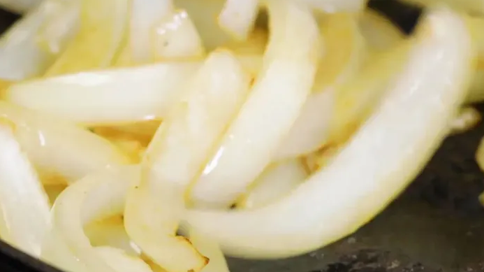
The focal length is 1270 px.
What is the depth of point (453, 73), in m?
0.256
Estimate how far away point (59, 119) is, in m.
0.248
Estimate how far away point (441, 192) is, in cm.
26.5
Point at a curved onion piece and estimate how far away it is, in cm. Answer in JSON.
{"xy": [362, 154], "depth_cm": 24.7}
